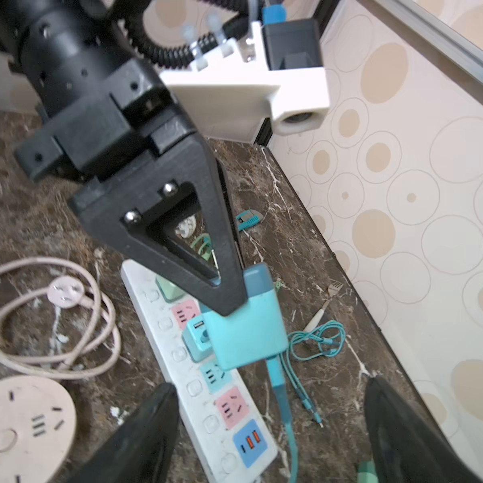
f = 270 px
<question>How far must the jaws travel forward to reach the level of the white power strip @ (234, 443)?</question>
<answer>4.7 inches</answer>
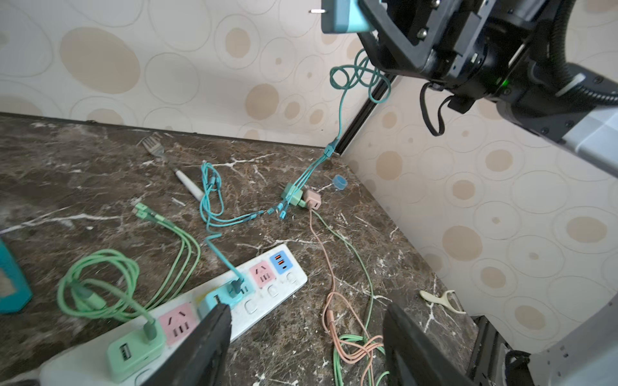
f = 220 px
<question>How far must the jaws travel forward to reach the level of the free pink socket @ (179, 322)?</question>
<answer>4.1 inches</answer>
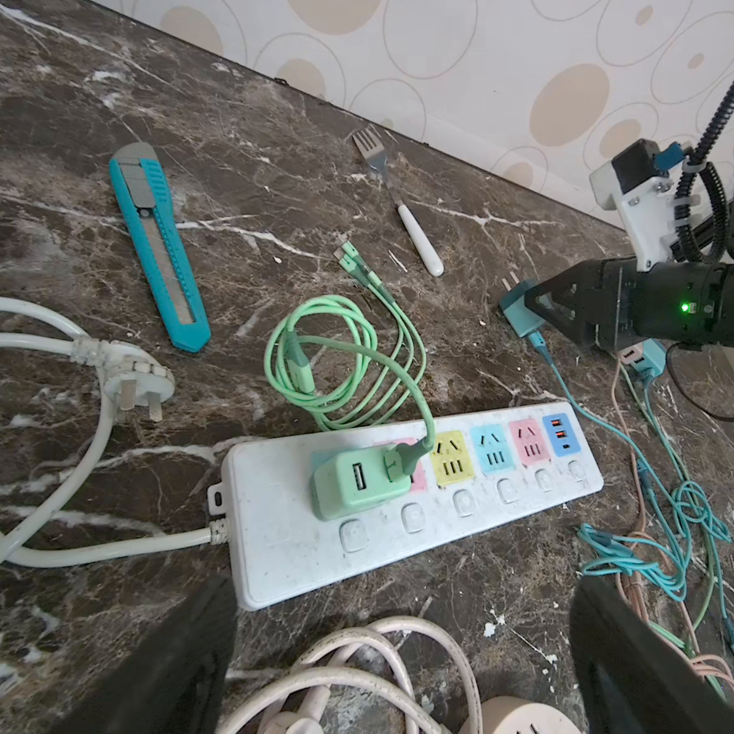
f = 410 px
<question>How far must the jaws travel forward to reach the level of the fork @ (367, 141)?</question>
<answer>17.1 inches</answer>
